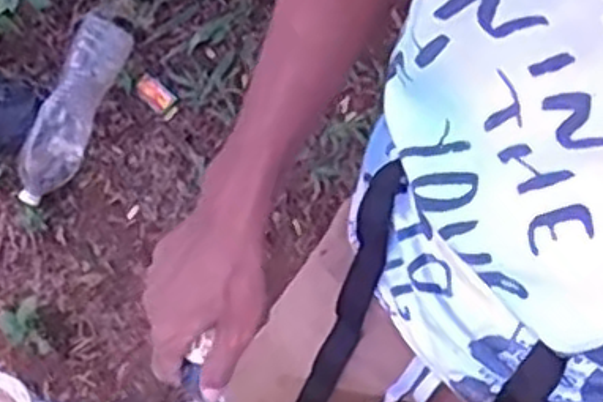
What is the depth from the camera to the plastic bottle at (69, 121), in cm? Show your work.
Edge pixels: (113, 20), (27, 205)
Physical size parallel to the image plane ≈ 33.6 cm
Size in pixels = √((113 − 27)² + (205 − 20)²) = 204 px
Focal length ≈ 920 px
Distance = focal length × physical size ÷ size in pixels = 920 × 33.6 ÷ 204 = 151.5 cm
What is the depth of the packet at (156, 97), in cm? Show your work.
Edge pixels: (139, 79), (175, 113)
Physical size parallel to the image plane ≈ 8.4 cm
Size in pixels = √((175 − 139)² + (113 − 79)²) = 50 px
Distance = focal length × physical size ÷ size in pixels = 920 × 8.4 ÷ 50 = 154.6 cm
